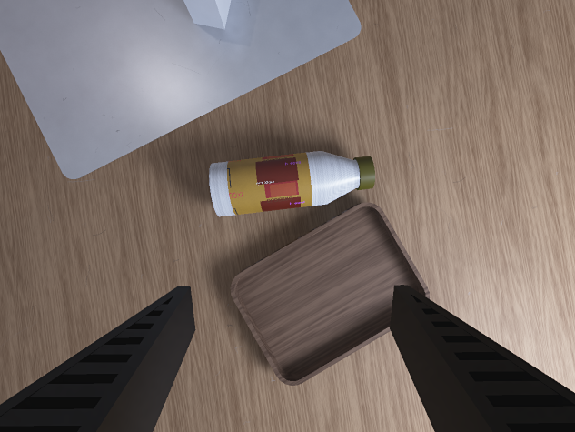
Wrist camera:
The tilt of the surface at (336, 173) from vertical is 68°.
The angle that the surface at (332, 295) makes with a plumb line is 90°.
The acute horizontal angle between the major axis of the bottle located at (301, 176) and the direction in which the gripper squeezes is 6°.
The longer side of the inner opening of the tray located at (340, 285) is 154 millimeters.
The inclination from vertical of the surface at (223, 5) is 0°.
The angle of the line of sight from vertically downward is 1°.
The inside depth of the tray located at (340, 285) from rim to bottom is 15 millimeters.
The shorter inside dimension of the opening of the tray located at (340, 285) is 108 millimeters.
